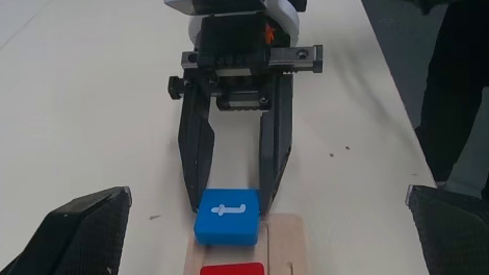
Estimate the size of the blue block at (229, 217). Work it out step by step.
Actual size ≈ 3.2 cm
Endpoints: (197, 217), (258, 217)
Apparent size = 258 - 197 = 61 px
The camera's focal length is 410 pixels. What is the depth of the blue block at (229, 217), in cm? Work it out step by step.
Depth = focal length × actual size / apparent size = 410 × 3.2 / 61 = 21.5 cm
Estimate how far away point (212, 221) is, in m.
0.209
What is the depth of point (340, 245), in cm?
21.7
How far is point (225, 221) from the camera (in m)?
0.208
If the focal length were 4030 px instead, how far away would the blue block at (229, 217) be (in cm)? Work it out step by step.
Depth = focal length × actual size / apparent size = 4030 × 3.2 / 61 = 211.4 cm
